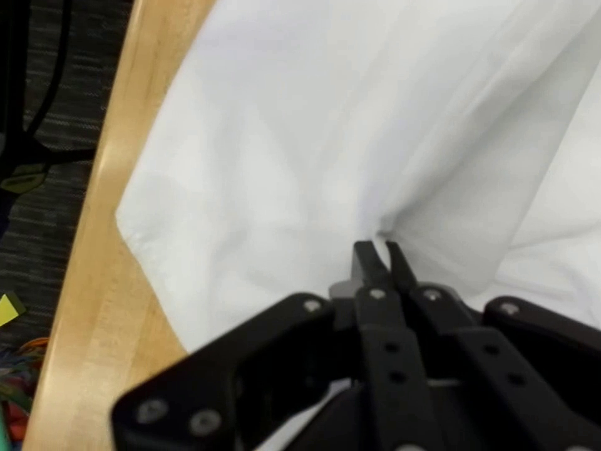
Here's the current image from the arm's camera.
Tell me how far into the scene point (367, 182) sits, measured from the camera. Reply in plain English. Close to 20.1 centimeters.
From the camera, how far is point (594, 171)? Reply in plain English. It's about 21.5 centimeters away.
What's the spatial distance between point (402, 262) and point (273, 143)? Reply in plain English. About 9.8 centimeters, straight-line.
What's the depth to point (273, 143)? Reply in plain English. It's about 21.9 centimeters away.
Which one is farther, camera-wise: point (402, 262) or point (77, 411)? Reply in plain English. Point (77, 411) is the more distant one.
